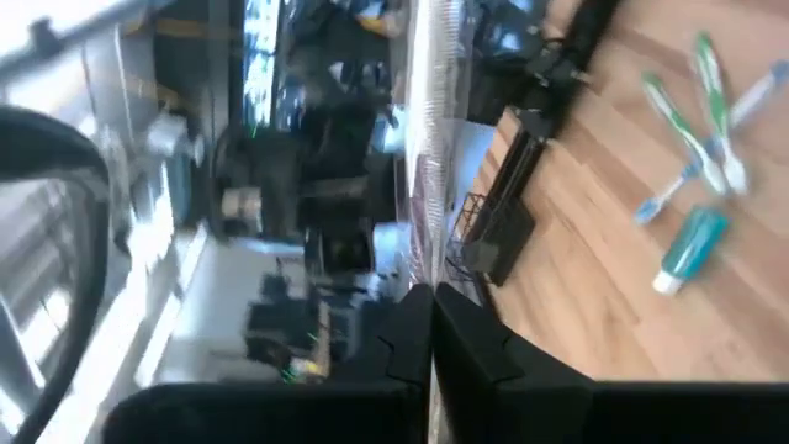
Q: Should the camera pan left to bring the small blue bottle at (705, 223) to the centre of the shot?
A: No.
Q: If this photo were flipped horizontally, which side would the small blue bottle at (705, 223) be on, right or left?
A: Left.
